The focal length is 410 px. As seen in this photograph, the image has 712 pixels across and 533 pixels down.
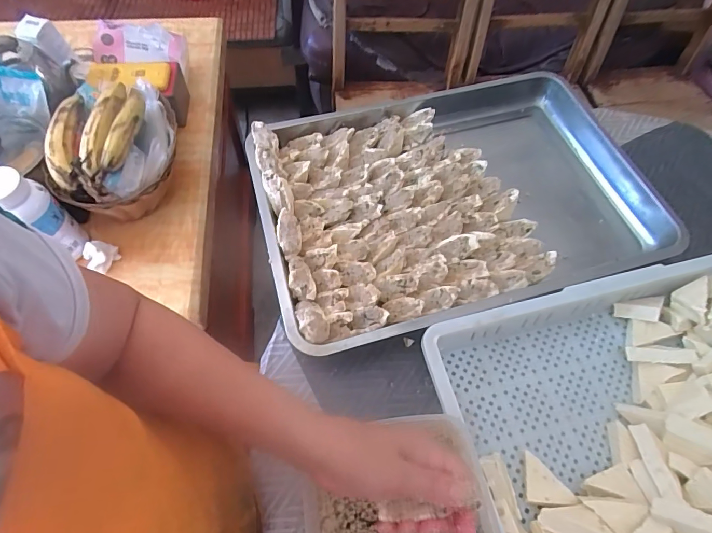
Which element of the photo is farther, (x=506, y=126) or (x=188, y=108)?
(x=188, y=108)

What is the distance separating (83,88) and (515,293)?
75.4 cm

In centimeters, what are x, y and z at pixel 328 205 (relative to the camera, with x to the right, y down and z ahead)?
(-3.7, -8.1, 53.6)

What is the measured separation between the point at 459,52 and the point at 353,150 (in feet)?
2.633

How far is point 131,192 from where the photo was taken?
2.075ft

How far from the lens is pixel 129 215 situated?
27.11 inches

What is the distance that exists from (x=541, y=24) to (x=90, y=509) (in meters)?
1.430

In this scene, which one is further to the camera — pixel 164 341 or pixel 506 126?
pixel 506 126

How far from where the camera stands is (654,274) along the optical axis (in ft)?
1.548

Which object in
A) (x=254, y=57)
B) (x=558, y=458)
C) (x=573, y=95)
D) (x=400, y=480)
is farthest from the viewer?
(x=254, y=57)

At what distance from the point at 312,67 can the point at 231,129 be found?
363 millimetres

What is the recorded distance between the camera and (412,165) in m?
0.569

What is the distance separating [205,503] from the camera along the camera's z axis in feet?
0.996

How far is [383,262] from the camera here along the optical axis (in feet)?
1.639

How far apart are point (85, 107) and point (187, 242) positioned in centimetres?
27.5

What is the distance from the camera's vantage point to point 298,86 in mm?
1498

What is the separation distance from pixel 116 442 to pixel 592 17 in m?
1.480

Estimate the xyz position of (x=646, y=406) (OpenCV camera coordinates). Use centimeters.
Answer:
(30.5, 14.7, 42.7)

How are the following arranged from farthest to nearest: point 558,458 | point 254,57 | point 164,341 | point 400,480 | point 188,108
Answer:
point 254,57 > point 188,108 > point 558,458 > point 164,341 > point 400,480

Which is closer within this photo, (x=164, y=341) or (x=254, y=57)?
(x=164, y=341)

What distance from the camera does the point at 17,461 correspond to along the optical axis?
0.174 meters

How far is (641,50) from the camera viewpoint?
4.485 ft

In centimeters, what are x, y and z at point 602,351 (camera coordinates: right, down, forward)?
(28.5, 9.9, 47.2)
